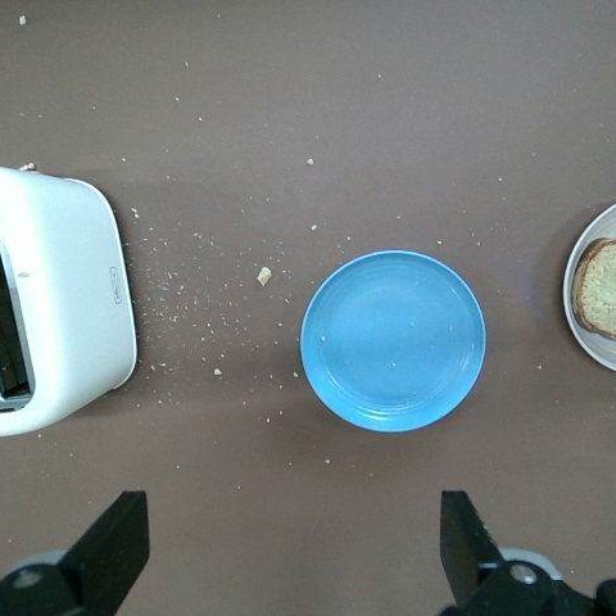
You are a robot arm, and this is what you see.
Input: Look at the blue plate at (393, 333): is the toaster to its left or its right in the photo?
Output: left
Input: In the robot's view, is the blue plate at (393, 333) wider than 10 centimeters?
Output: yep
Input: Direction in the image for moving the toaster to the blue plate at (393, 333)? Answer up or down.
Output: down
